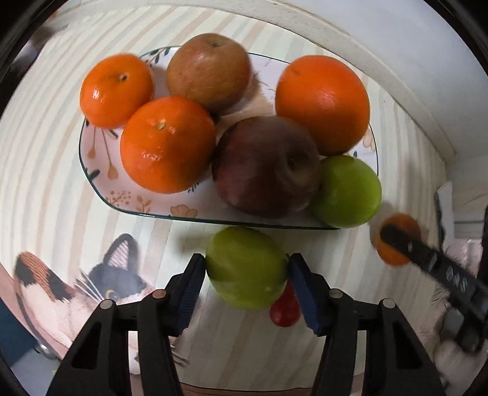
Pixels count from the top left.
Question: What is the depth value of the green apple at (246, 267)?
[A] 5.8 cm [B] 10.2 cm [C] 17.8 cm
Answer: B

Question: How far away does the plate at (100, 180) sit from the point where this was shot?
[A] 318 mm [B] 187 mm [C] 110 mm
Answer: C

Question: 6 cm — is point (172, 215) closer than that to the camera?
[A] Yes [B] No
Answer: B

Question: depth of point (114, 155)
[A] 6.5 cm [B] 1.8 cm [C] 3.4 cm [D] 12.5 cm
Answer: D

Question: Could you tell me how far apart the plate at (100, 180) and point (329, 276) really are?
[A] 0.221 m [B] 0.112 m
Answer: A

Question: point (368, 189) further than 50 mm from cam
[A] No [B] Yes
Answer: B

